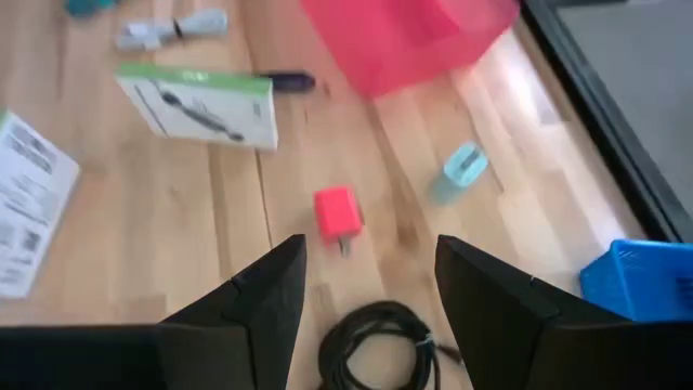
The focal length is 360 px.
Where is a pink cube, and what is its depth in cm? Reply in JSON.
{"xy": [337, 212], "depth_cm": 28.7}
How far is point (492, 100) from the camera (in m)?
0.397
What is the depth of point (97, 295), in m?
0.275
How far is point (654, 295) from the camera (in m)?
0.319
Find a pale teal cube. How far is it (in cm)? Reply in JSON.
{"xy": [463, 165], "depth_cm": 30.7}
